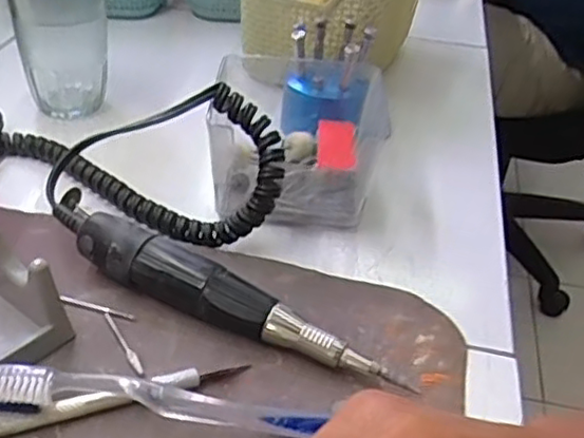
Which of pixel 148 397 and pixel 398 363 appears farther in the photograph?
pixel 398 363

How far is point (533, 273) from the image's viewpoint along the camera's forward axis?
5.127 ft

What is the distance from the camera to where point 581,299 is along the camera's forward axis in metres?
1.579

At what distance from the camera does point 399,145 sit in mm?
490

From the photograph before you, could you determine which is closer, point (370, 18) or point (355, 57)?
point (355, 57)

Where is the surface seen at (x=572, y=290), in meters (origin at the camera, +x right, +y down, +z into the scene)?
(0.625, 0.165, 1.586)

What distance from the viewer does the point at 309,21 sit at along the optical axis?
49.6 centimetres

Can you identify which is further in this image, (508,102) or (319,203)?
(508,102)

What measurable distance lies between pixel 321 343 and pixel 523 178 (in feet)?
4.735

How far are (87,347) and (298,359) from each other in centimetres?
9.6

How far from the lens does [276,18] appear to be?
51.1 centimetres

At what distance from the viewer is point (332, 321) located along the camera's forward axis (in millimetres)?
329

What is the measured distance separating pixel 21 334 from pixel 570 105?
4.032ft

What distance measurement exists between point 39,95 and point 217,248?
19.4 cm

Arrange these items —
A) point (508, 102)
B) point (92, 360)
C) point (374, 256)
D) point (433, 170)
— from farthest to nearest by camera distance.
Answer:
point (508, 102), point (433, 170), point (374, 256), point (92, 360)

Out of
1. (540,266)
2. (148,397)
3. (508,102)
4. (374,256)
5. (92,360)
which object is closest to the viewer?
(148,397)

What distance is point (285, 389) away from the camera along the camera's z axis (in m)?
0.290

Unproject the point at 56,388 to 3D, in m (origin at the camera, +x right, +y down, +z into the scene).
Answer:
(-0.094, 0.068, 0.262)

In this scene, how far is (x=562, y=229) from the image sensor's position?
172.9 cm

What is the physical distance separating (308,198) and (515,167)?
1308 mm

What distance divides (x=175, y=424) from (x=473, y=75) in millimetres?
421

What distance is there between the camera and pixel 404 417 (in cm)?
16.6

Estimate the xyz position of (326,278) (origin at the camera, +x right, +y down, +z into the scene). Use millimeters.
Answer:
(18, 31, 355)
